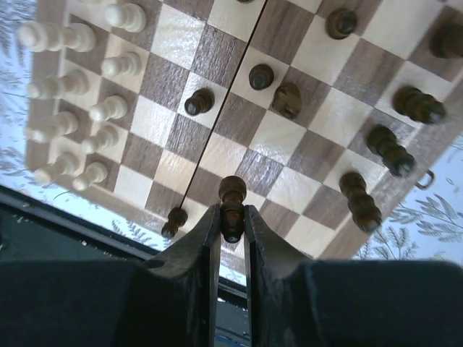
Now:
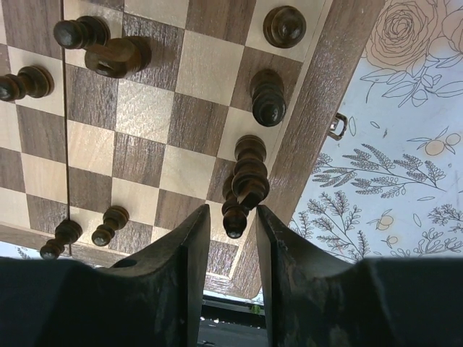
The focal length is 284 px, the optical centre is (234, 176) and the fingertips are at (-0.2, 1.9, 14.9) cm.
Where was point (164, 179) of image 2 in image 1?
[273, 192]
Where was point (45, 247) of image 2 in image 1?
[166, 227]
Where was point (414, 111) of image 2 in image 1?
out of view
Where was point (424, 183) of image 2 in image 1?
out of view
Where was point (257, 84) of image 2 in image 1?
[380, 138]
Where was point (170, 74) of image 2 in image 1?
[309, 115]
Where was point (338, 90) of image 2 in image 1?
[430, 151]
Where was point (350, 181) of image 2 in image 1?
[416, 221]
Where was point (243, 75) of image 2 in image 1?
[365, 128]
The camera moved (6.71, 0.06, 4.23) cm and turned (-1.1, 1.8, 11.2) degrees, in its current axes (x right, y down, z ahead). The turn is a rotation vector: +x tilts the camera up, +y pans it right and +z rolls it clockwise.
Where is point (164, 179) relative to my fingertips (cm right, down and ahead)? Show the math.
In image 1: (273, 192)
Lens distortion: small
Without the rotation = (273, 192) rotated by (1.1, -1.8, -11.2) degrees = (266, 180)
Parallax in x = 266 − 164 = 102 px
Pixels from centre = 266 − 234 = 32 px
Depth = (focal length × move right − pixels from centre × move ahead) / parallax = (284 × 6.71 − 32 × 4.23) / 102 = (1905.64 − 135.36) / 102 = 1770.28 / 102 = 17.4 cm
Right of the camera = (x − centre x) × depth / focal length = (164 − 234) × 17.4 / 284 = -4.3 cm
Down from the camera = (y − centre y) × depth / focal length = (179 − 176) × 17.4 / 284 = 0.2 cm
From the fingertips = (right, down, depth) − fingertips = (-4.3, 0.2, 17.4) − (-0.2, 1.9, 14.9) = (-4.1, -1.7, 2.5) cm
Would the fingertips close on that exact spot? no
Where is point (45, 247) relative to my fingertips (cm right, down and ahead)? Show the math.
In image 1: (166, 227)
Lens distortion: small
Without the rotation = (166, 227) rotated by (1.1, -1.8, -11.2) degrees = (168, 235)
Parallax in x = 168 − 45 = 123 px
Pixels from centre = 168 − 234 = -66 px
Depth = (focal length × move right − pixels from centre × move ahead) / parallax = (284 × 6.71 − (-66) × 4.23) / 123 = (1905.64 − (-279.18)) / 123 = 2184.82 / 123 = 17.8 cm
Right of the camera ≈ -12.0 cm
Down from the camera ≈ 4.5 cm
From the fingertips = (right, down, depth) − fingertips = (-12.0, 4.5, 17.8) − (-0.2, 1.9, 14.9) = (-11.8, 2.6, 2.9) cm
Would the fingertips close on that exact spot? no
